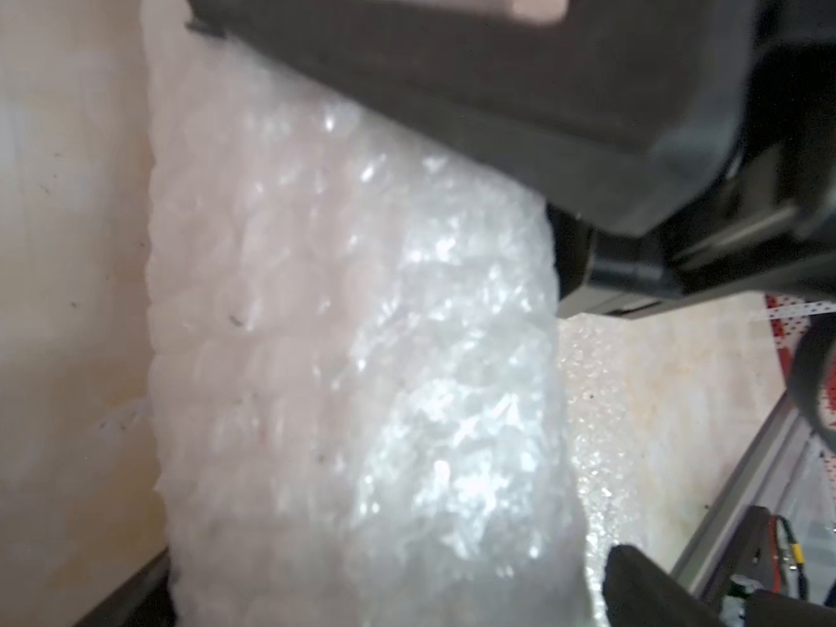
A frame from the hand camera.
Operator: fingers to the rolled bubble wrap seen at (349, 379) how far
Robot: Approx. 55 millimeters
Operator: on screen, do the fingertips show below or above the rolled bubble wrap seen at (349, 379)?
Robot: Below
